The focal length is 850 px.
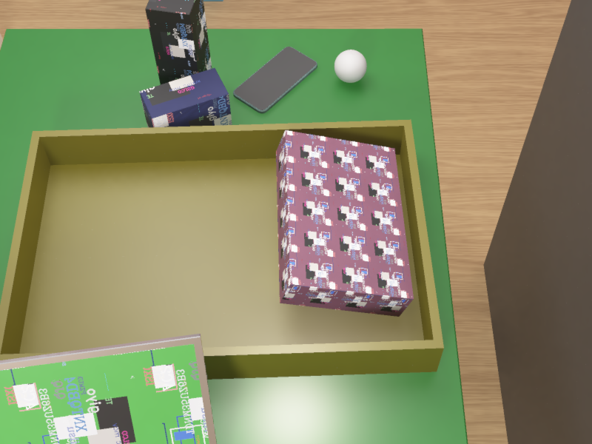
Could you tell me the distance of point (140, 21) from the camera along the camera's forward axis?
2.831m

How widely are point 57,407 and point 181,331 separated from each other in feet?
0.797

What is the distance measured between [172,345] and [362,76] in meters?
0.668

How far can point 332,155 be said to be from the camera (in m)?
1.299

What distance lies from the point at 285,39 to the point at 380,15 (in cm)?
136.0

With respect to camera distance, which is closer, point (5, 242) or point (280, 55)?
point (5, 242)

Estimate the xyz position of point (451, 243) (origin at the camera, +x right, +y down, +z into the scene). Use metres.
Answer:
(0.426, 0.058, 2.325)

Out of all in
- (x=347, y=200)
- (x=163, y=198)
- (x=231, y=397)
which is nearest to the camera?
(x=231, y=397)

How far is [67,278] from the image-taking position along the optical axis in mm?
1274

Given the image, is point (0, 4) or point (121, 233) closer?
point (121, 233)

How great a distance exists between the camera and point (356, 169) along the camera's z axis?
1.297m

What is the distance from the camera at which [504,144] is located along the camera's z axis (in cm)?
252.0

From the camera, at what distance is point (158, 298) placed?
49.35 inches

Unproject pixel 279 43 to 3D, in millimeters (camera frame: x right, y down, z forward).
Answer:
(-31, -328, 1557)

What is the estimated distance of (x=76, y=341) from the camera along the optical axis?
121.5cm

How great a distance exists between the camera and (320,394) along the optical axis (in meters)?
1.169

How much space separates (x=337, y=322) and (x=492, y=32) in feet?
6.011
